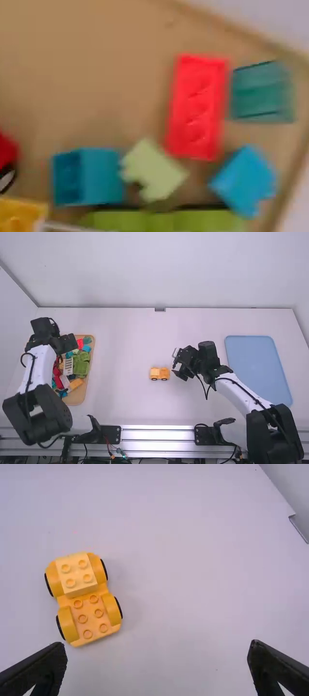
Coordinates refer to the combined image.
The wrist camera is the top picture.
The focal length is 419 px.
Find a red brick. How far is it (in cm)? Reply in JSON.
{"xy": [198, 107], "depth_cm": 25.2}
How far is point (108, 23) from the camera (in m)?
0.275
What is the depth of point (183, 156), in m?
0.259
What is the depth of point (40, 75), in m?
0.273
